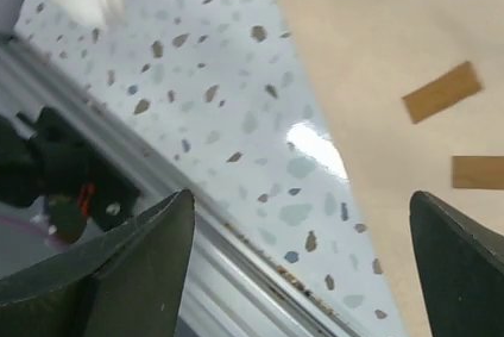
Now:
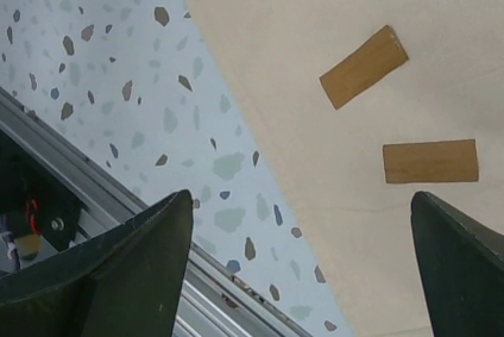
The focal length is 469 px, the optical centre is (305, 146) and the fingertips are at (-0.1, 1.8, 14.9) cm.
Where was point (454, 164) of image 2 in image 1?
out of view
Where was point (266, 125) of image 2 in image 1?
[346, 133]
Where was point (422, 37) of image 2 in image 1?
[498, 72]
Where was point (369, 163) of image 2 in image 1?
[438, 170]
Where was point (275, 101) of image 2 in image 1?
[357, 113]
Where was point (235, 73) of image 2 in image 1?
[324, 87]
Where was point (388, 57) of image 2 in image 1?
[465, 86]
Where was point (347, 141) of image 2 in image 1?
[420, 151]
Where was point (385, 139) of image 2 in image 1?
[455, 152]
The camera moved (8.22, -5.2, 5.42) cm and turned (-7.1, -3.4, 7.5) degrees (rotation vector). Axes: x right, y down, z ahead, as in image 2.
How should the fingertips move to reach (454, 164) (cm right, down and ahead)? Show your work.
Match in image 1: out of view, so can't triangulate
Estimated depth ≈ 27.4 cm
Right of the camera = (x - centre x) * depth / focal length = (454 - 305) * 27.4 / 469 = 8.7 cm
Down from the camera = (y - centre y) * depth / focal length = (164 - 146) * 27.4 / 469 = 1.1 cm
From the fingertips = (right, down, depth) - fingertips = (8.7, 1.1, 27.4) - (-0.1, 1.8, 14.9) = (8.8, -0.7, 12.5) cm
Would closing now pinch that exact spot? no
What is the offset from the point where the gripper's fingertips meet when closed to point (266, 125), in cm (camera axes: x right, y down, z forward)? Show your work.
Match in image 1: (346, 133)
Lens distortion: small
With the camera's turn undone = (346, 133) rotated by (7.1, 3.4, -7.5) degrees = (369, 67)
Disparity in x = 369 - 266 = 103 px
Pixels from centre = 369 - 305 = 64 px
Depth = (focal length * move right - pixels from centre * move ahead) / disparity = (469 * 8.22 - 64 * 5.42) / 103 = (3855.18 - 346.88) / 103 = 3508.3 / 103 = 34.1 cm
Right of the camera = (x - centre x) * depth / focal length = (266 - 305) * 34.1 / 469 = -2.8 cm
Down from the camera = (y - centre y) * depth / focal length = (125 - 146) * 34.1 / 469 = -1.5 cm
From the fingertips = (right, down, depth) - fingertips = (-2.8, -1.5, 34.1) - (-0.1, 1.8, 14.9) = (-2.7, -3.3, 19.2) cm
Would closing now pinch that exact spot? no
